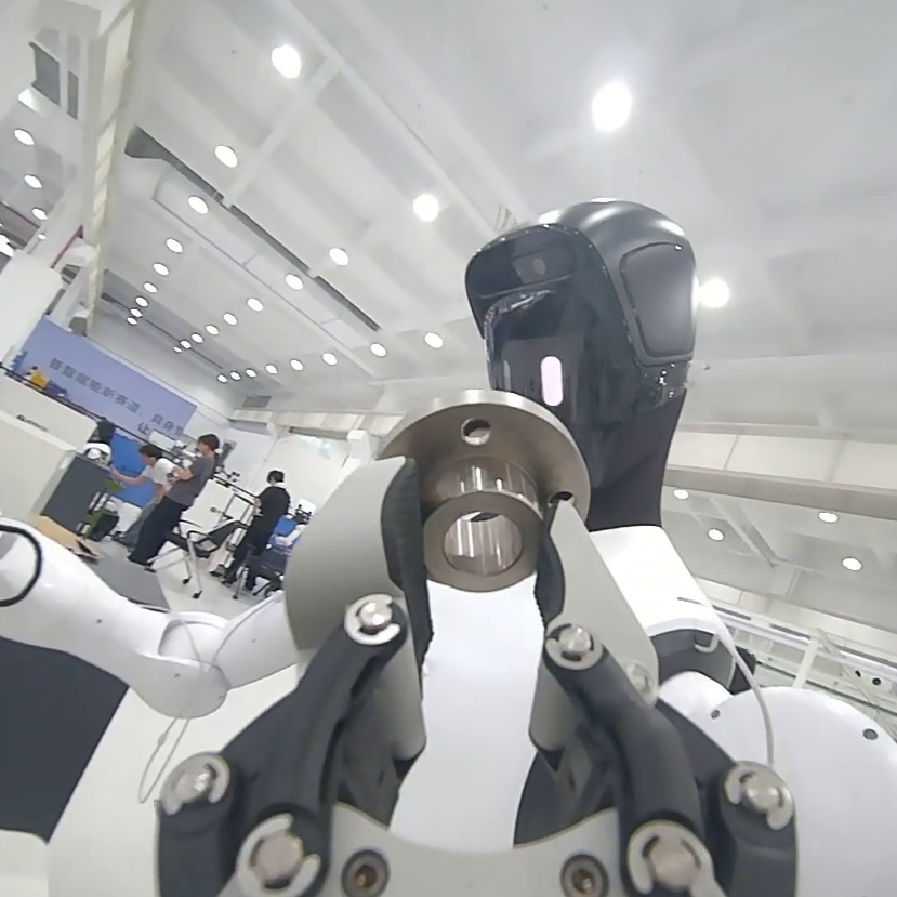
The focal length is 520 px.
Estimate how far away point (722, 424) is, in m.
6.40
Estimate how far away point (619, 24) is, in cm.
364.2
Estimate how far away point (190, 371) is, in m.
7.84
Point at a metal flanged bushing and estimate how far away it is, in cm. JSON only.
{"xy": [493, 456], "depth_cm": 13.4}
